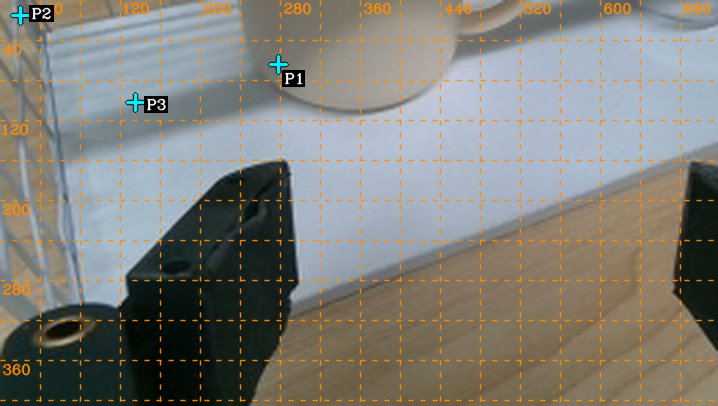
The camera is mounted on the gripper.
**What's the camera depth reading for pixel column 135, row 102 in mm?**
Approximately 233 millimetres.

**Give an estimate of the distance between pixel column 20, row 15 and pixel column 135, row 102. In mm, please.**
Just about 64 millimetres.

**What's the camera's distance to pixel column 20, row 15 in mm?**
Around 247 millimetres.

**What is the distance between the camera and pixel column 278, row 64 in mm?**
Around 218 millimetres.

